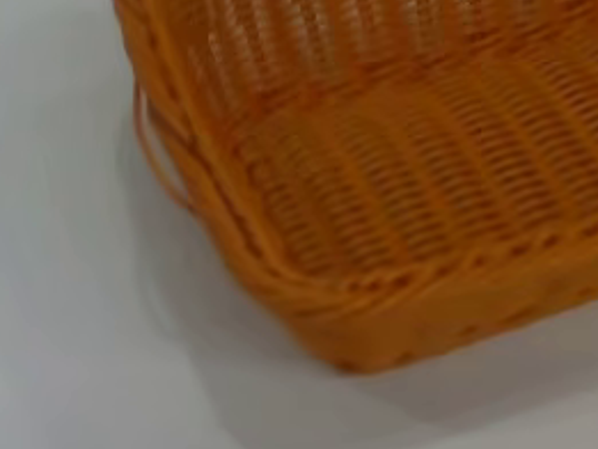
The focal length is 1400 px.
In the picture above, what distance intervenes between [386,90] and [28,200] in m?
0.16

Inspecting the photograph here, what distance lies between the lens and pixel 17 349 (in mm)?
540

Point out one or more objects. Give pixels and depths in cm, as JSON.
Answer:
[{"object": "brown basket", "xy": [564, 81], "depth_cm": 59.7}]

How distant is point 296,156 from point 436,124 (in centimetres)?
6.0

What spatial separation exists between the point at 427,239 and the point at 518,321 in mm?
54

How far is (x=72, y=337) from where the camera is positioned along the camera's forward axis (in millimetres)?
541

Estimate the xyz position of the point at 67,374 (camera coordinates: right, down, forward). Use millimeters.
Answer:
(-86, 56, 532)

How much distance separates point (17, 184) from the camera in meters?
0.59

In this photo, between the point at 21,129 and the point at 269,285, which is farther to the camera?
the point at 21,129

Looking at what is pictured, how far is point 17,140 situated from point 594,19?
0.26m

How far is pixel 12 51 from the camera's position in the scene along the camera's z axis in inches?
24.78

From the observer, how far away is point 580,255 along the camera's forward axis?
441 mm

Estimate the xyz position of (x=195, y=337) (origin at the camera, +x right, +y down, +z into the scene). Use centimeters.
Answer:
(-3.9, 4.3, 53.6)

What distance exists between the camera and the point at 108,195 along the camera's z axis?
579mm

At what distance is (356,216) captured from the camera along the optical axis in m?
0.56

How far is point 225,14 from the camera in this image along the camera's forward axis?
569 mm
